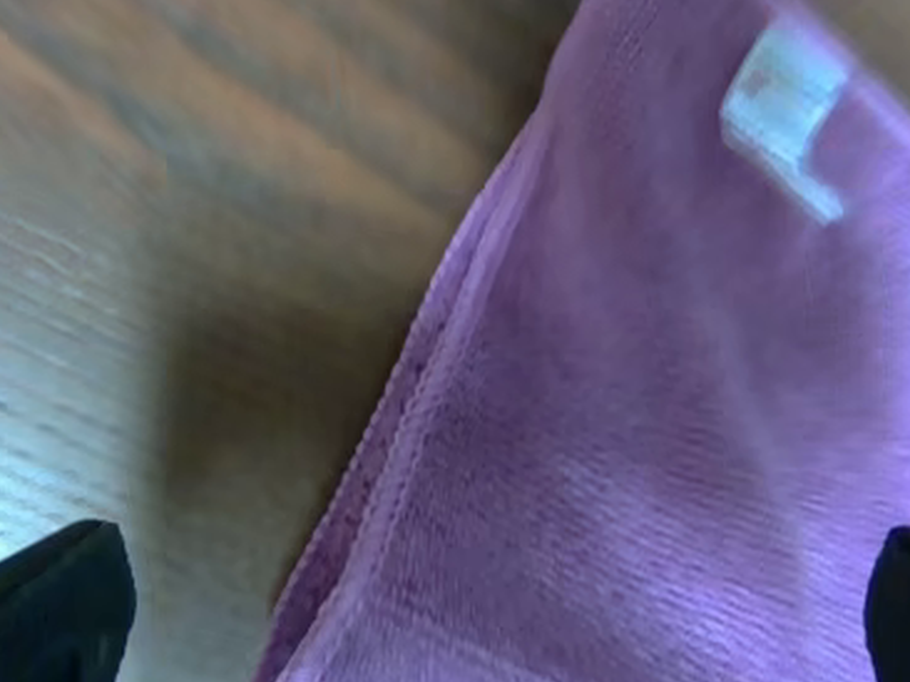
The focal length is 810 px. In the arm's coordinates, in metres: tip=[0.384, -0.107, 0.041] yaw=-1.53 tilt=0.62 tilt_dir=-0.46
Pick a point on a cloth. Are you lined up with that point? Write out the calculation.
Cloth: at (719, 382)
Spot straight below the gripper: (391, 489)
Gap right in the picture: about 0.068 m
Gap up in the picture: about 0.018 m
Picture right, in the arm's axes = (cos(yaw), sin(yaw)) = (cos(-1.53), sin(-1.53)) = (0.041, -0.999)
Picture up, in the arm's axes = (-sin(yaw), cos(yaw)) = (0.999, 0.041)
Move = gap right * picture right + gap up * picture up = 0.068 * (0.041, -0.999) + 0.018 * (0.999, 0.041) = (0.021, -0.067) m
Target = tip + move = (0.384, -0.107) + (0.021, -0.067) = (0.405, -0.174) m
Length of the move = sqrt(0.021^2 + (-0.067)^2) = 0.070 m
Lined up (within 0.02 m)? 0.070 >= 0.02, so no
